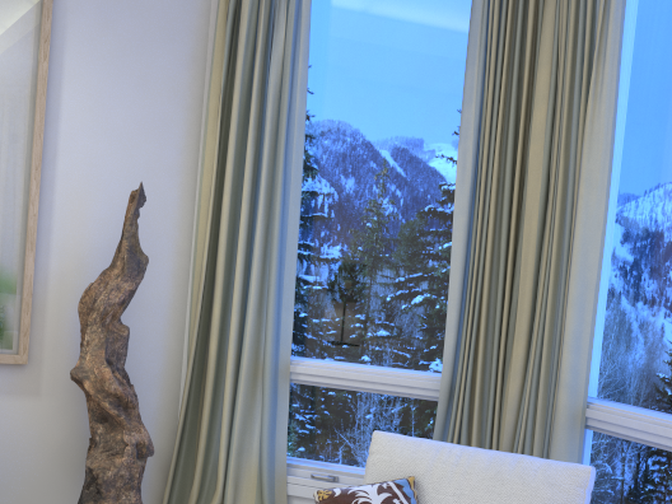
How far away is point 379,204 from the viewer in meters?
3.98

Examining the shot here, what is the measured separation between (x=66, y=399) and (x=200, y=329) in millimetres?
541

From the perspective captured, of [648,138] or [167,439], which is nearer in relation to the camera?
[648,138]

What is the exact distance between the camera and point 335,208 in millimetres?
4032

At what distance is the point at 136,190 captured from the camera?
12.6 feet

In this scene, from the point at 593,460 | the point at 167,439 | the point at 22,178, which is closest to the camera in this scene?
the point at 593,460

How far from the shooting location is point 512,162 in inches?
147

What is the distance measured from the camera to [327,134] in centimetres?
405

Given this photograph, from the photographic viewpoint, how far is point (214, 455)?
400cm

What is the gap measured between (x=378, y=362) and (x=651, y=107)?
1242mm

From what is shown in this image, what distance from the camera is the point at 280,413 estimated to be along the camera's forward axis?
3.96 meters

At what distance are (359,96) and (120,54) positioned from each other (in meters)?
0.85

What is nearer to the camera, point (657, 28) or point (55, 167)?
point (657, 28)

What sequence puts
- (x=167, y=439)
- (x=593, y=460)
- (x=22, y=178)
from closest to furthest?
(x=593, y=460)
(x=22, y=178)
(x=167, y=439)

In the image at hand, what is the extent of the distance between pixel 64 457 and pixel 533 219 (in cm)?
181

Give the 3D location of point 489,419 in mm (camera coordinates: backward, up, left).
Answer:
(-3711, -551, -503)

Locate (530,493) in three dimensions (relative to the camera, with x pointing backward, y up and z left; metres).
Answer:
(-2.91, -0.62, -0.50)

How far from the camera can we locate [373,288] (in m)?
3.98

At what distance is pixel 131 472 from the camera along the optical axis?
3.71m

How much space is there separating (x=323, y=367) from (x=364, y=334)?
0.19 meters

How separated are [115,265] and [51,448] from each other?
0.70 metres

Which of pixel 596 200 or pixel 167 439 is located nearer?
pixel 596 200

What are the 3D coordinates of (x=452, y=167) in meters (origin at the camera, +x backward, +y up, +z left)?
(-3.91, 0.29, -0.39)
